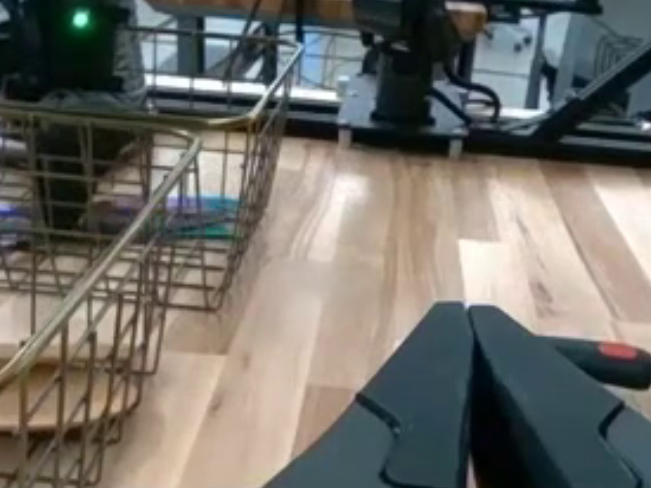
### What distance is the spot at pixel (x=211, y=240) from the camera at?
The camera is 543 mm from the spot at pixel (x=211, y=240).

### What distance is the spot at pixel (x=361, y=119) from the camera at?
The camera is 789 mm from the spot at pixel (x=361, y=119).

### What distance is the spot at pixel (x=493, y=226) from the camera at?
The camera is 618 mm from the spot at pixel (x=493, y=226).

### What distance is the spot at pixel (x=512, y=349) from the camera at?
The camera is 87 mm from the spot at pixel (x=512, y=349).

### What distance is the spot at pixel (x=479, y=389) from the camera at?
The camera is 87 mm from the spot at pixel (x=479, y=389).

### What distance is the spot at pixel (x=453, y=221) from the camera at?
The camera is 619 mm from the spot at pixel (x=453, y=221).

